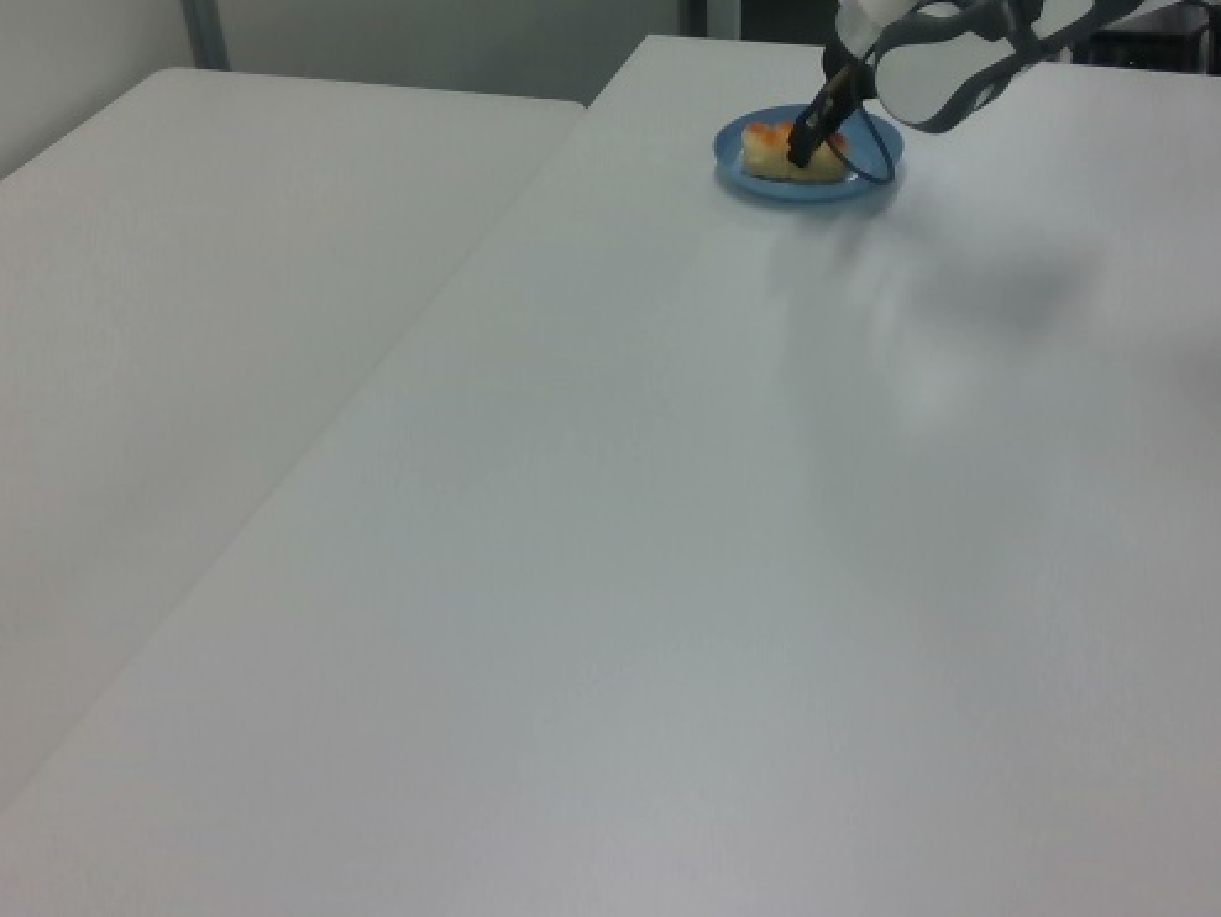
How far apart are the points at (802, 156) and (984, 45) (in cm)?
36.3
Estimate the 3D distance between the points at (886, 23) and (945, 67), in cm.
14.6
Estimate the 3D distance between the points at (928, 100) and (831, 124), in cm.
25.8
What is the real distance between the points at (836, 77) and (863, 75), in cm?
3.0
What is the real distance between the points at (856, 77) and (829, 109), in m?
0.051
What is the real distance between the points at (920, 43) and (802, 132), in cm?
25.7
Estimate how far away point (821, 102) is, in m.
1.461
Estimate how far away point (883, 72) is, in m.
1.257
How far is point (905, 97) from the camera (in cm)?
124.9
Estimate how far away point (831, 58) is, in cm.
142.7
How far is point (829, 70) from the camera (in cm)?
143.7
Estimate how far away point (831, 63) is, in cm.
142.9
